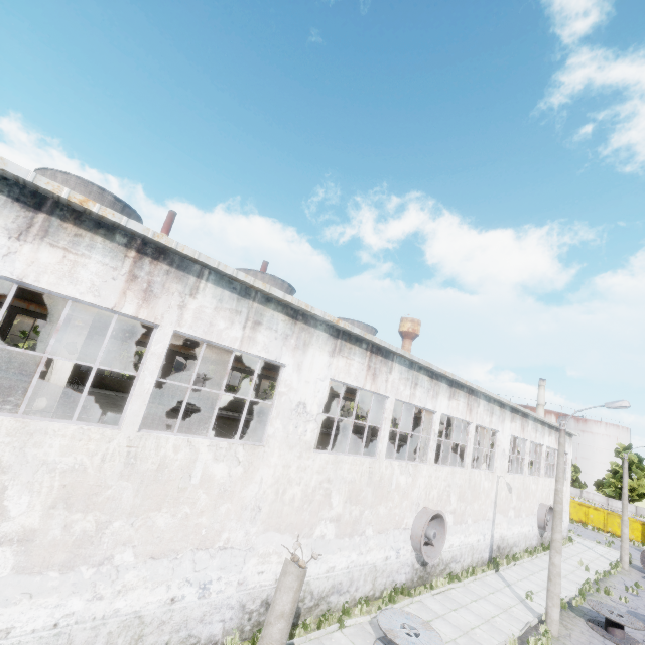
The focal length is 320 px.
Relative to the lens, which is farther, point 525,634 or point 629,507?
point 629,507

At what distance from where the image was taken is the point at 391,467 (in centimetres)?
1405

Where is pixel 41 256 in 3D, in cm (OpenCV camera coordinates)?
(-588, -138, 676)

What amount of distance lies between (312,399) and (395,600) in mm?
9771

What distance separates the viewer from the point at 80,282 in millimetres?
7164

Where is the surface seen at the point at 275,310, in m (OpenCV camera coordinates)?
(-1.52, -0.38, 10.45)

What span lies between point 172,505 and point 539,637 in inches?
613

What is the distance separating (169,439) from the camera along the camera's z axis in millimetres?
8266

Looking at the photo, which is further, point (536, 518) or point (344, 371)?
point (536, 518)

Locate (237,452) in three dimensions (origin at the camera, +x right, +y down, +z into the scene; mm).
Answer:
(-2494, 3793, 9445)

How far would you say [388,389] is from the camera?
14086 millimetres

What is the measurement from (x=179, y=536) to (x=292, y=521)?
3.69 meters

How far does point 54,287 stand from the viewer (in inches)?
271

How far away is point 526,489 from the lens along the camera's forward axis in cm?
2448

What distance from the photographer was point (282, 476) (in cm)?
1043

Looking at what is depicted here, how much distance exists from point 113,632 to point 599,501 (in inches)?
2401

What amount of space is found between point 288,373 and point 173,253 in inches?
197

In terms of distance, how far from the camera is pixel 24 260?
6.58 meters

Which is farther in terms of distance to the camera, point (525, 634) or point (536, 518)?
point (536, 518)

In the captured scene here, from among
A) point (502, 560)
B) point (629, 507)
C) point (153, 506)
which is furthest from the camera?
point (629, 507)

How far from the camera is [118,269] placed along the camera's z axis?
764cm

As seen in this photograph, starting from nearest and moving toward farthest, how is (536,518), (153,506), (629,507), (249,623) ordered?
(153,506)
(249,623)
(536,518)
(629,507)

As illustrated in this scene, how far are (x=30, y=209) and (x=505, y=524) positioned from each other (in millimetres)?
28616
